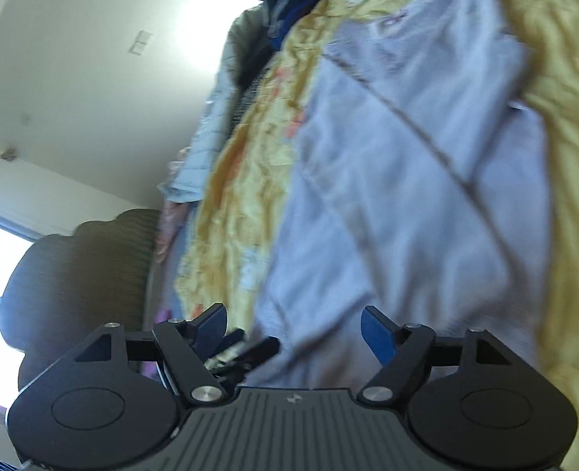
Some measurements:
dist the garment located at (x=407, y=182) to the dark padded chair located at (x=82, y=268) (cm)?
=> roughly 170.1 cm
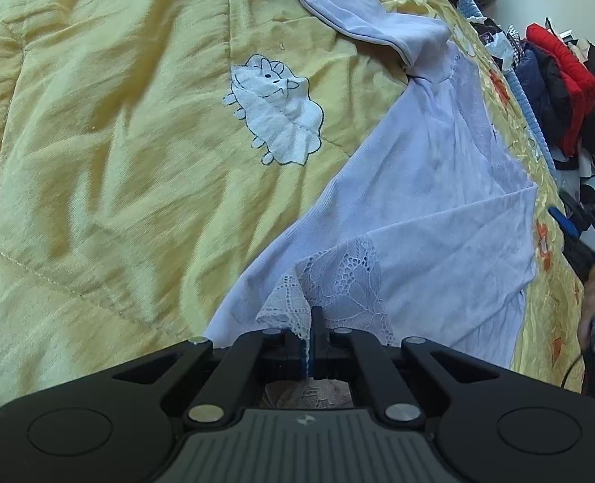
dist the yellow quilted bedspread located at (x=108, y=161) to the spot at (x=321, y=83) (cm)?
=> roughly 14.3 cm
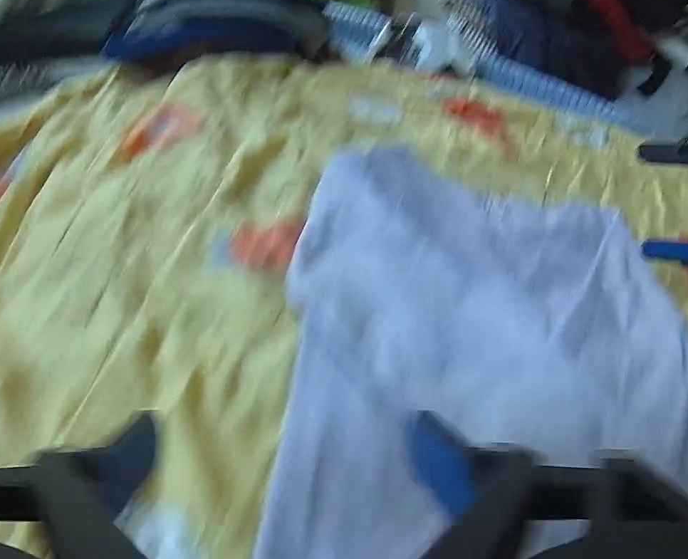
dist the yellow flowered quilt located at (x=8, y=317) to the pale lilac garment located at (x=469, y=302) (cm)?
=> roughly 28.9 cm
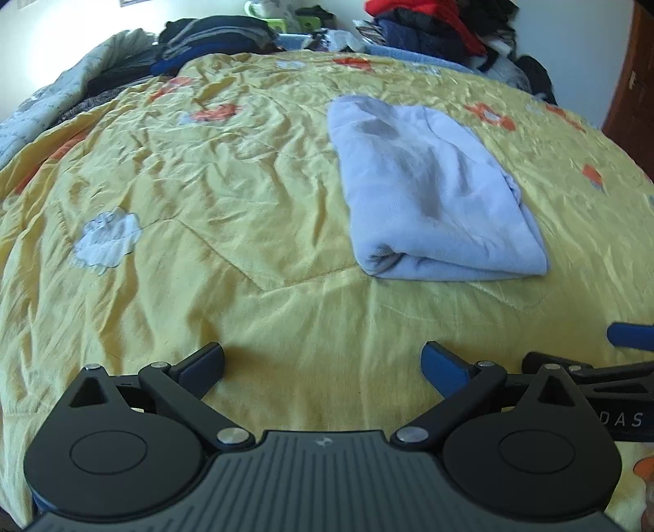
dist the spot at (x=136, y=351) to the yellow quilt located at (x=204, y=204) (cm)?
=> roughly 12.1 cm
